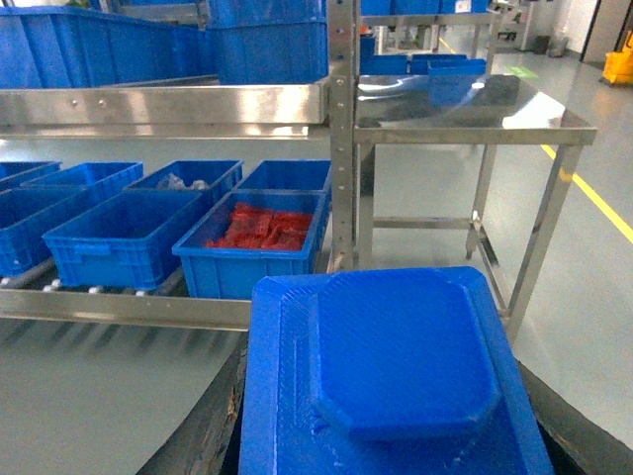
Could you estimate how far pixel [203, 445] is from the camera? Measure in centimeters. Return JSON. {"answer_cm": 6.2}
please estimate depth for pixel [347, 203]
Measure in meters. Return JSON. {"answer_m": 1.003}
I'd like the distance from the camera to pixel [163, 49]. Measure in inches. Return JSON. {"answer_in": 46.0}
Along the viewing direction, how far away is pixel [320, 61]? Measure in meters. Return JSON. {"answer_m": 1.156}
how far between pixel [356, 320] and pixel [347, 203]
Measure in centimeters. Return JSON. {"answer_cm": 94.6}
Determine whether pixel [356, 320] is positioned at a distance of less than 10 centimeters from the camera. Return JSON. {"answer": true}
